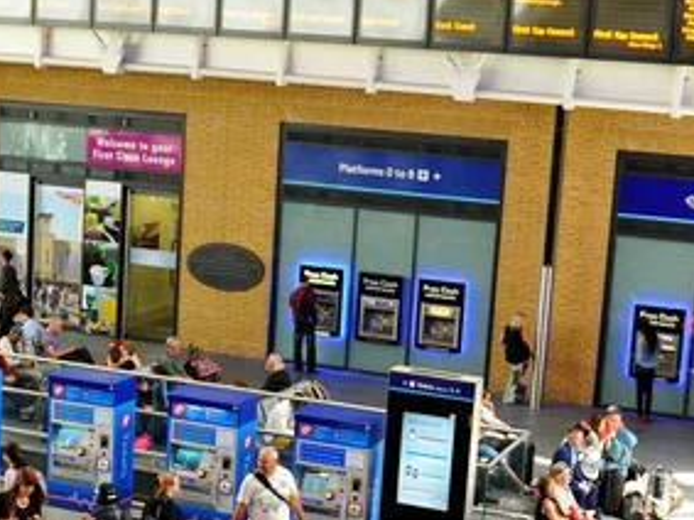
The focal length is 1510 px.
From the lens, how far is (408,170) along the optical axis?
22600 millimetres

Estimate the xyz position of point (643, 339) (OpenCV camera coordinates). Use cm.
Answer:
(421, 113, 2149)

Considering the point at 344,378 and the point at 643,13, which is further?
the point at 344,378

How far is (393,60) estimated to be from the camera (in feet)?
67.8

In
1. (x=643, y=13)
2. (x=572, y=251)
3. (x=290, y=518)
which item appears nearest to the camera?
(x=290, y=518)

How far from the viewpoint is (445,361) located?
22.7m

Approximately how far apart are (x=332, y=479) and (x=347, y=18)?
7.27m

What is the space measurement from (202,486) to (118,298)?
982 centimetres

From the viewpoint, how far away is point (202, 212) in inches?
938

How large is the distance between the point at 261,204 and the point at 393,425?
32.5 feet

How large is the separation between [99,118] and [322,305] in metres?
4.86

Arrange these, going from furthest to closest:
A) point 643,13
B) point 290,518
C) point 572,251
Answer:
point 572,251, point 643,13, point 290,518

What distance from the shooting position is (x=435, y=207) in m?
22.5

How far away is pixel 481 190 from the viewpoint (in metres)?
22.3

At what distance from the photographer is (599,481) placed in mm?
16071

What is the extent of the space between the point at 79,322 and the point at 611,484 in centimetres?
1145

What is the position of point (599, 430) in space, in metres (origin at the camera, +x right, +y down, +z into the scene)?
(2.71, 1.83, 16.20)

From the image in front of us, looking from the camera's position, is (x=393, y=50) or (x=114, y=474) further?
(x=393, y=50)

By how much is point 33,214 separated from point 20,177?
0.65 meters

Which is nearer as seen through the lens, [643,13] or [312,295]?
[643,13]

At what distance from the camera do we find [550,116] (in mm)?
21649

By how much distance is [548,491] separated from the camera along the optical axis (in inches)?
571

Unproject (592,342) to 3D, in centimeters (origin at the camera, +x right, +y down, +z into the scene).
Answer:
(353, 119, 2181)
